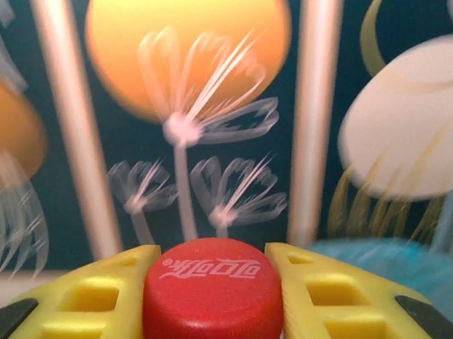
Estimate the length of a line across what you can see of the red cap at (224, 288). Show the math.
Real span ≈ 2.8 cm
Opposite edges: (144, 288), (281, 288)
Apparent span = 281 - 144 = 137 px
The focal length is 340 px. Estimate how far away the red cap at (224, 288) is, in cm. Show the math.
Distance = focal length · real span / apparent span = 340 · 2.8 / 137 = 6.9 cm
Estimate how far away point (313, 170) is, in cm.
52.8
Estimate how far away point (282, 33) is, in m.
0.442
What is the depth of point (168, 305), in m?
0.061
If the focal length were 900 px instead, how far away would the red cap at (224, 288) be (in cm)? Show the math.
Distance = focal length · real span / apparent span = 900 · 2.8 / 137 = 18.4 cm
